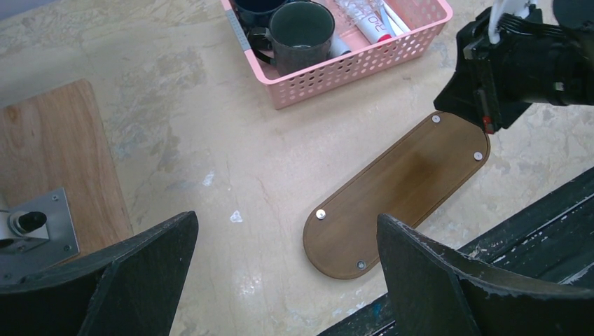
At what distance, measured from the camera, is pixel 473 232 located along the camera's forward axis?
1.335 ft

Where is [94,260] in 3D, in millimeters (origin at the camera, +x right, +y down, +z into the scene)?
(-59, 26, 85)

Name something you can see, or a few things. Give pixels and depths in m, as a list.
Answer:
- light wooden board (56, 160): 0.431 m

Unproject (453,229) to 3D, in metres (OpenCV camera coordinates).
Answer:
(0.208, 0.081, 0.408)

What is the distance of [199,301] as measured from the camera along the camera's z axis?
381 millimetres

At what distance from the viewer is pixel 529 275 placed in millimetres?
384

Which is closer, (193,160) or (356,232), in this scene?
(356,232)

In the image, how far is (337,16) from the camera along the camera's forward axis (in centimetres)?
53.1

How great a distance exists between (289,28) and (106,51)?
0.32m

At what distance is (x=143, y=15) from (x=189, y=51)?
0.12 m

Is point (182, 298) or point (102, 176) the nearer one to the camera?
point (182, 298)

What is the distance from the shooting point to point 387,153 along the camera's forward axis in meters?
0.42

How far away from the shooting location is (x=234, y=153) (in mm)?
447

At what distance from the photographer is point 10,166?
1.405ft

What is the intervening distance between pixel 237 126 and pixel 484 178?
0.37 m

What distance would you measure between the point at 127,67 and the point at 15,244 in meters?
0.30

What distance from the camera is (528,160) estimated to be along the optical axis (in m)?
0.44
